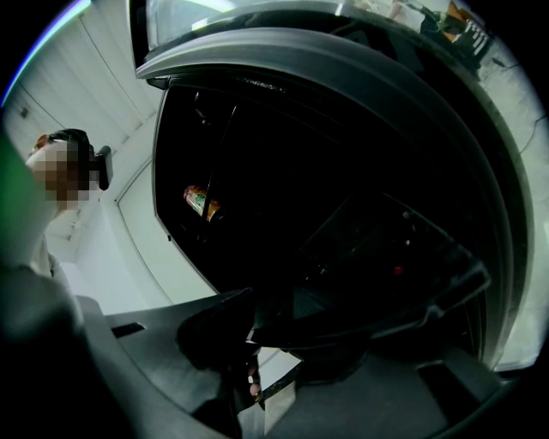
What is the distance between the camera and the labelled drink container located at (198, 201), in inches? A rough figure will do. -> 11 in
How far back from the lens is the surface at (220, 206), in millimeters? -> 291 mm
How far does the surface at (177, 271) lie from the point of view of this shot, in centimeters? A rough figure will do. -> 84 cm
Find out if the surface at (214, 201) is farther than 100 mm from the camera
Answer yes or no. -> Yes
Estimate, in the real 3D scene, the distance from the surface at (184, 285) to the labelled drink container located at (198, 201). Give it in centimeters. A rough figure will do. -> 91 cm
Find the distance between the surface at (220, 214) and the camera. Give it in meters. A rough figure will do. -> 0.31 m
